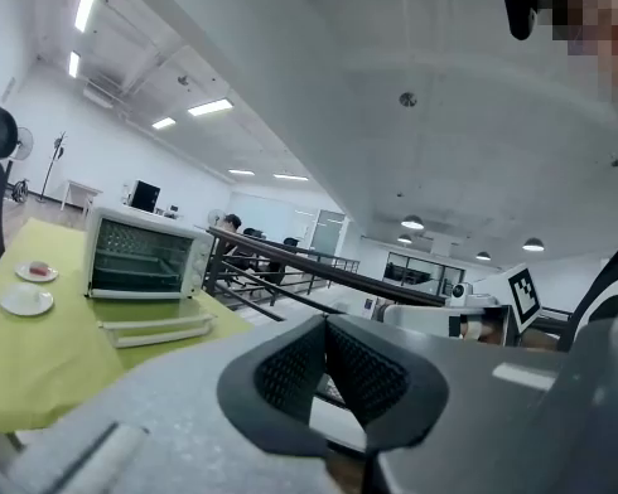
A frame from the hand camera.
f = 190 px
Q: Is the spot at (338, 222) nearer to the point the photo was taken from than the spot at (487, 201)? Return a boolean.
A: False
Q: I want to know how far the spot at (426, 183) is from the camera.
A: 365 cm.
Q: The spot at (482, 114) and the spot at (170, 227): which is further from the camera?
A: The spot at (482, 114).
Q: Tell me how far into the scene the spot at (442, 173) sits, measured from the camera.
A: 318 cm.
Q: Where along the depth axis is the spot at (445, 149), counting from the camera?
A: 259 cm.
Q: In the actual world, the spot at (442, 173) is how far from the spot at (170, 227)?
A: 437 cm.
